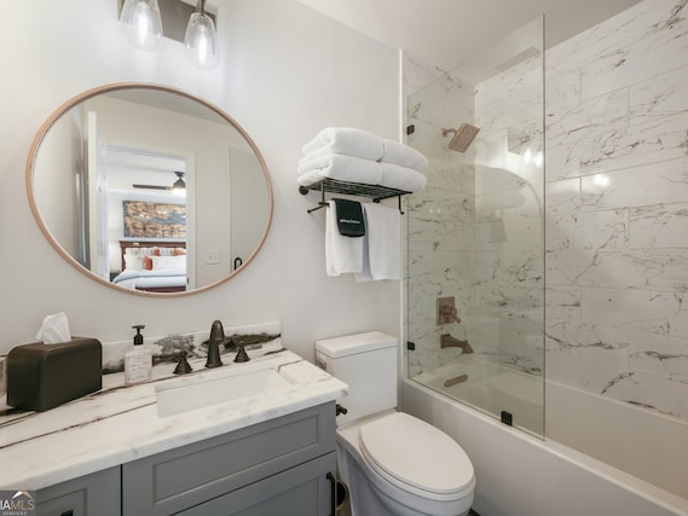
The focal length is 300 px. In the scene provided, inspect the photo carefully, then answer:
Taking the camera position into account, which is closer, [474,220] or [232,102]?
[232,102]

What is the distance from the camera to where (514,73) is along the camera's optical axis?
1539 millimetres

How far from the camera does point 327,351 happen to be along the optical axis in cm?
140

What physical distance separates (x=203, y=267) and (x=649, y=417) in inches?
88.2

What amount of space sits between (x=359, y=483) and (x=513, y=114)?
1994mm

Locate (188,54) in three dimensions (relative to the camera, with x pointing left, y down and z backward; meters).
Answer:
(0.63, -0.83, -1.21)

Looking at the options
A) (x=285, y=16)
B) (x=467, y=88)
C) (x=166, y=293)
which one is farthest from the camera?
(x=467, y=88)

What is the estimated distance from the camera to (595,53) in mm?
1674

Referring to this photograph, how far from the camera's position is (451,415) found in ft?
5.08

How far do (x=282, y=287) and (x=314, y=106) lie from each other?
93 centimetres

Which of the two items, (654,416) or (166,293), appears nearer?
(166,293)

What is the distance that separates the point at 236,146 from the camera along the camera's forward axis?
1.29 metres

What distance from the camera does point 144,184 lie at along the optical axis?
1.12m

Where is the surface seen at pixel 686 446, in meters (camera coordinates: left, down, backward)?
(-1.57, 0.87, -1.35)

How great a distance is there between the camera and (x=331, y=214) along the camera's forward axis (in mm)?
1392

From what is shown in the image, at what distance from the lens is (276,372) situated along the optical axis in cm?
115

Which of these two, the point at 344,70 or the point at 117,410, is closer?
the point at 117,410

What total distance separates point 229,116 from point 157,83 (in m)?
0.27

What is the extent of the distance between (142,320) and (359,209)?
1.02 metres

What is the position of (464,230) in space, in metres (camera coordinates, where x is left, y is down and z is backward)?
(-0.75, -0.17, -1.84)

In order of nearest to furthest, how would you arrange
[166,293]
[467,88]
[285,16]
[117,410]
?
1. [117,410]
2. [166,293]
3. [285,16]
4. [467,88]

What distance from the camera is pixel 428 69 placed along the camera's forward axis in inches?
77.9

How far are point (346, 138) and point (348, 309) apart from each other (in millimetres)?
883
